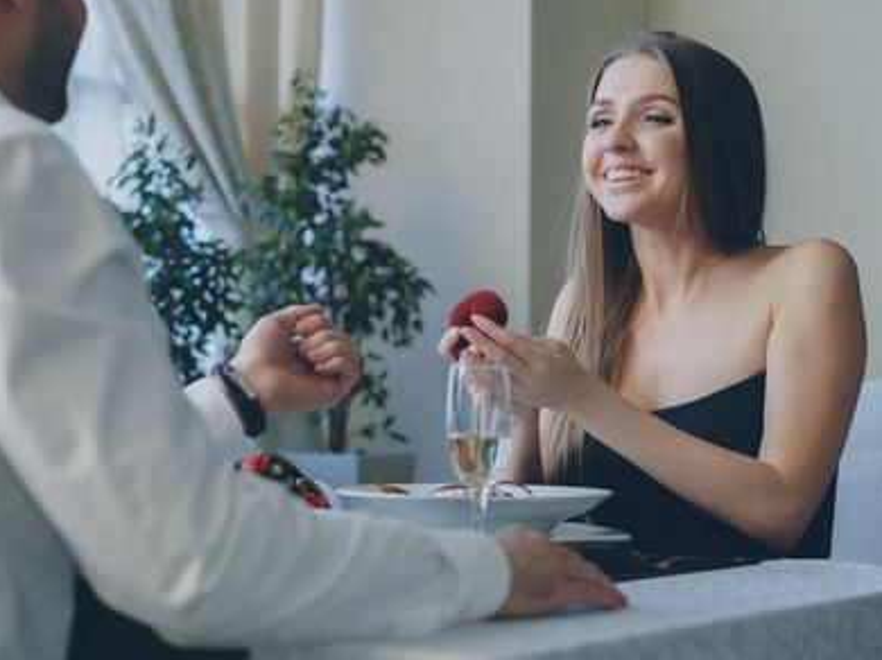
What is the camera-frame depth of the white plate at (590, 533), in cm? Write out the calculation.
Edges: (551, 536), (630, 536)
Physical size across the view ≈ 8.4 cm
Size in the image = 630 - 551 = 79 px
Focal length ≈ 1650 px
Depth = focal length · physical size / size in the image = 1650 · 8.4 / 79 = 175.4 cm
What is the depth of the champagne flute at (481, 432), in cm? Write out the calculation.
Edges: (477, 358), (477, 530)
Physical size across the view ≈ 16.7 cm
Size in the image = 530 - 358 = 172 px
Depth = focal length · physical size / size in the image = 1650 · 16.7 / 172 = 160.2 cm
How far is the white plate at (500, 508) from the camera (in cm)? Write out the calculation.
Edges: (336, 502), (605, 502)
Physical size across the view ≈ 27.5 cm
Size in the image = 605 - 336 = 269 px
Depth = focal length · physical size / size in the image = 1650 · 27.5 / 269 = 168.7 cm
